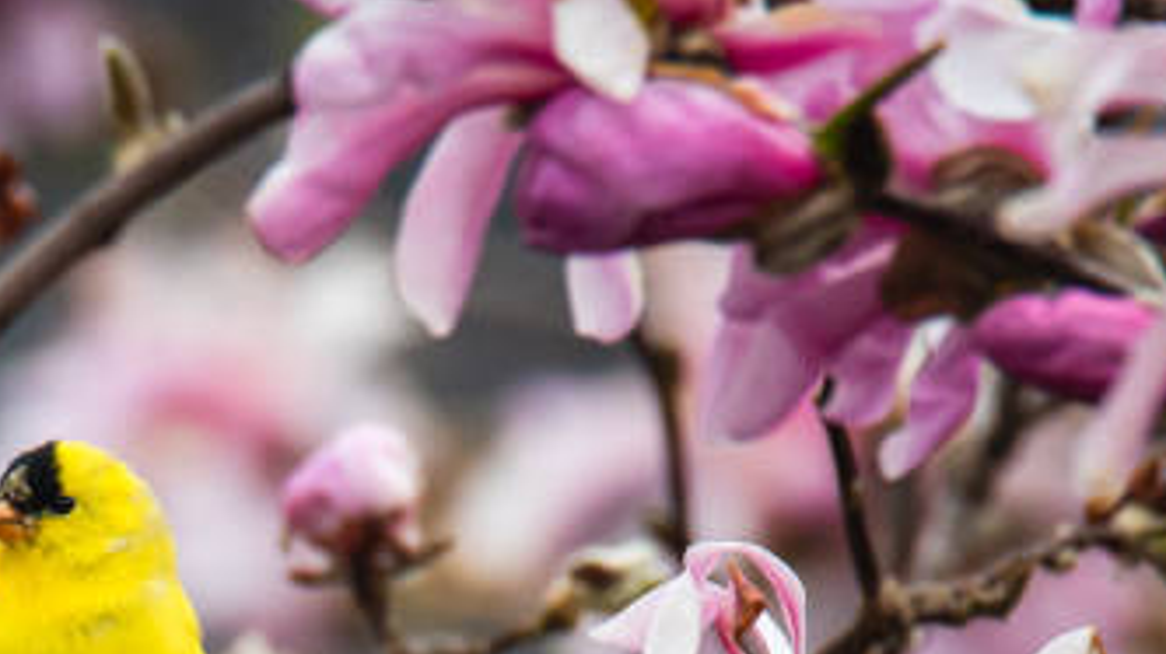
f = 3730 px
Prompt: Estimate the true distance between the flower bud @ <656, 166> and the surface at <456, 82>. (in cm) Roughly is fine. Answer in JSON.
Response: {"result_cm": 4}

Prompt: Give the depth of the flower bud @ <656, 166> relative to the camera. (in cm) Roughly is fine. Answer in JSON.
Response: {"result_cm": 58}

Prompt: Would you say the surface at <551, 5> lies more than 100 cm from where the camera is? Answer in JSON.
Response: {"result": false}

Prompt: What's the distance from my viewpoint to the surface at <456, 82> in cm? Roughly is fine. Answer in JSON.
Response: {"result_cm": 60}

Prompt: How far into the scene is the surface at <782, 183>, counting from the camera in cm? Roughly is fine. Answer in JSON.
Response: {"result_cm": 59}

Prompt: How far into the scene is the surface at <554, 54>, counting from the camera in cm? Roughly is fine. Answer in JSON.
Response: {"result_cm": 60}

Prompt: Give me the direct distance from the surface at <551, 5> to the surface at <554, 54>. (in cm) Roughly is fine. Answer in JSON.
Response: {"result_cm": 1}

